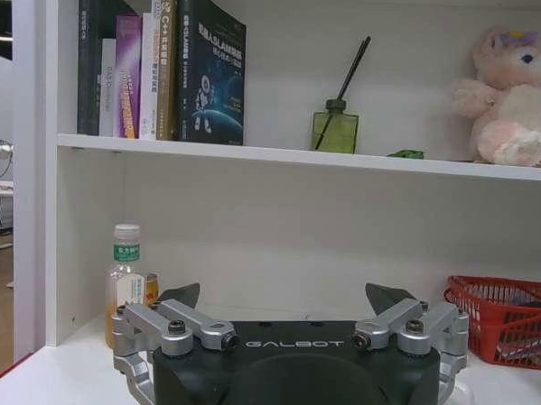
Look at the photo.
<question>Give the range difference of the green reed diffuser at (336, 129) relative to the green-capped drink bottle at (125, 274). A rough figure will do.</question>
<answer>14 centimeters</answer>
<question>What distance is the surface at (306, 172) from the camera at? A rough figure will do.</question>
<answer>75 centimeters</answer>
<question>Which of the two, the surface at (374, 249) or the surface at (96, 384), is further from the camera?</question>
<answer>The surface at (374, 249)</answer>
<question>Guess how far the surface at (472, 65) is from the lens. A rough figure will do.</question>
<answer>73 centimeters</answer>
